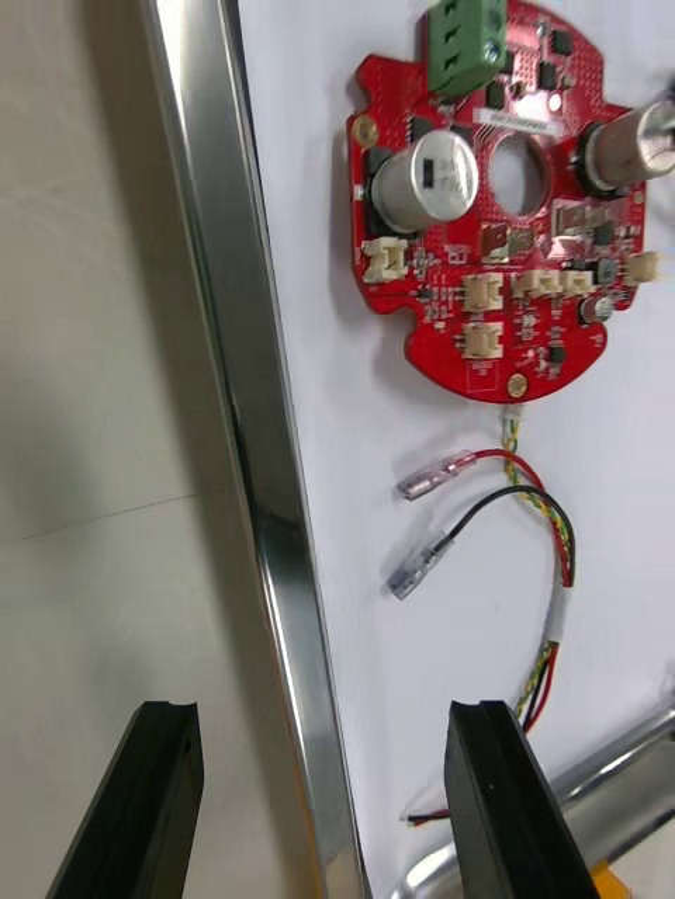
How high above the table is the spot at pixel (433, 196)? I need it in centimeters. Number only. 1.8
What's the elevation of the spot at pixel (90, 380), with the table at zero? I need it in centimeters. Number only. 0.0
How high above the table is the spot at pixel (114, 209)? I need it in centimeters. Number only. 0.0
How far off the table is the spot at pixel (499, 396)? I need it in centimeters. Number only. 1.6
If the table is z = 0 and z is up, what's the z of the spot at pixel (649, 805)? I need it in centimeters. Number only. 2.8
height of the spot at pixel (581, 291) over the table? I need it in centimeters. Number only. 1.6
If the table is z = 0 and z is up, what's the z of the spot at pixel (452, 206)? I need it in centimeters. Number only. 1.9
